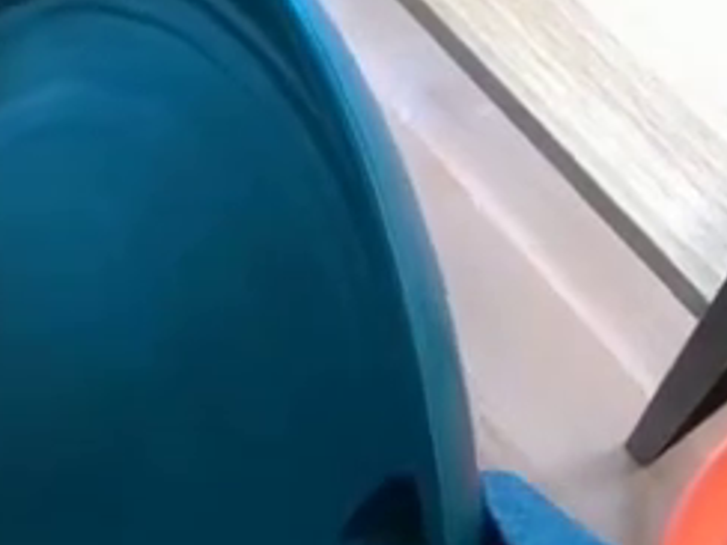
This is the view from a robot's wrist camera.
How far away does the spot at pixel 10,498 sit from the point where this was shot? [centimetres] About 15.3 centimetres.
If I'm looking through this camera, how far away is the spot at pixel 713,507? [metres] About 0.314 metres.
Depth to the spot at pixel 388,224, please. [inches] About 3.5 inches.
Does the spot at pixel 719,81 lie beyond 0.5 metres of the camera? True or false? False.
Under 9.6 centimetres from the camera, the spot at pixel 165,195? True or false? False.
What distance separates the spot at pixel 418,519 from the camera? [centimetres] About 9.0 centimetres.
